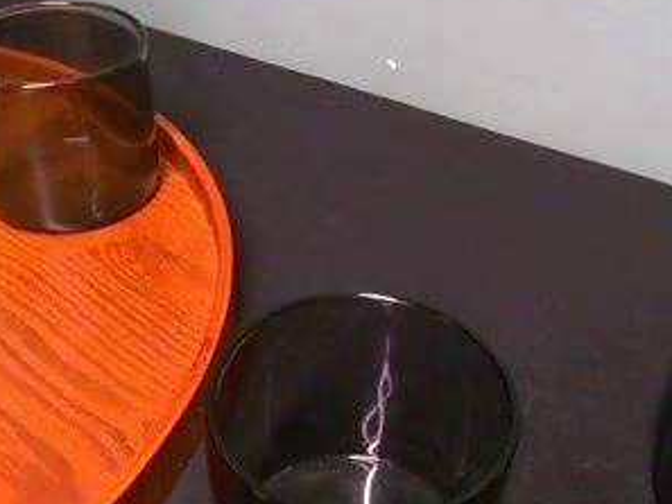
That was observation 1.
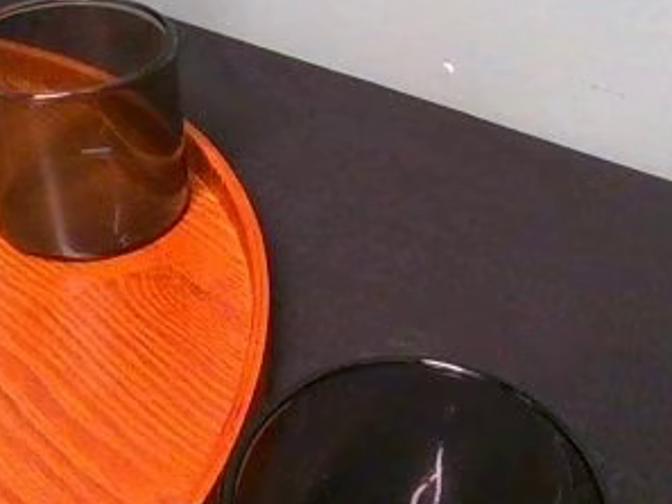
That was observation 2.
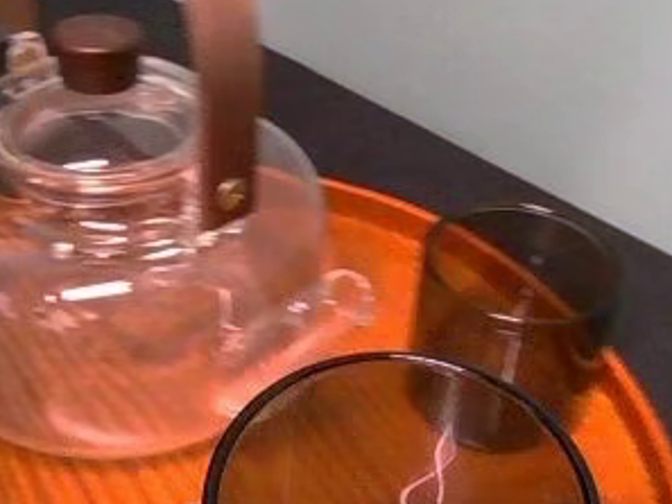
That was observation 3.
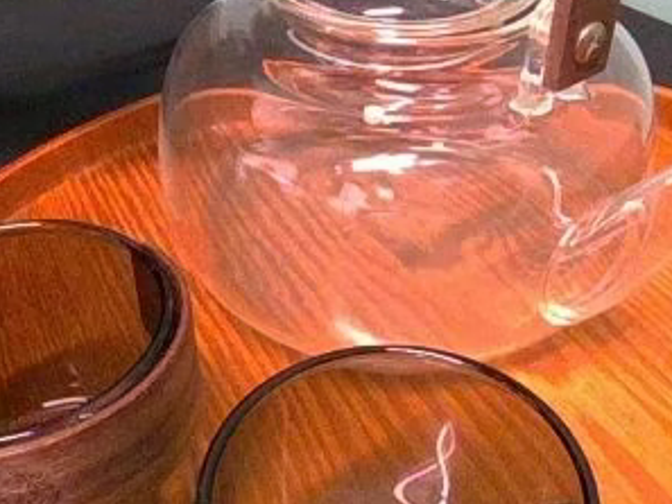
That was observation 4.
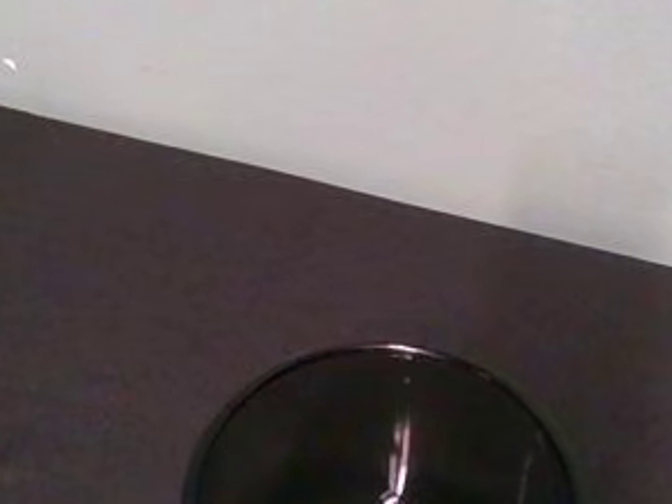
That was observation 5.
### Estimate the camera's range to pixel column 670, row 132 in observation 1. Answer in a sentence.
Pixel column 670, row 132 in observation 1 lies at roughly 36.6 cm from the camera.

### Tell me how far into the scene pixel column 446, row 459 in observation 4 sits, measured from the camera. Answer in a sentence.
In camera coordinates, pixel column 446, row 459 in observation 4 has a depth of 18.4 cm.

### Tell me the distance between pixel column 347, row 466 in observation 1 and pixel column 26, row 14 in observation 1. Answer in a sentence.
Measured in 3D, the distance from pixel column 347, row 466 in observation 1 to pixel column 26, row 14 in observation 1 is 20.3 cm.

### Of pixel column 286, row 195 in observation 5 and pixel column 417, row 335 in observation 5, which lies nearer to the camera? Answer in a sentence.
Between pixel column 286, row 195 in observation 5 and pixel column 417, row 335 in observation 5, the lens is nearest to pixel column 417, row 335 in observation 5.

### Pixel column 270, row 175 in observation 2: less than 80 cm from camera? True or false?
True.

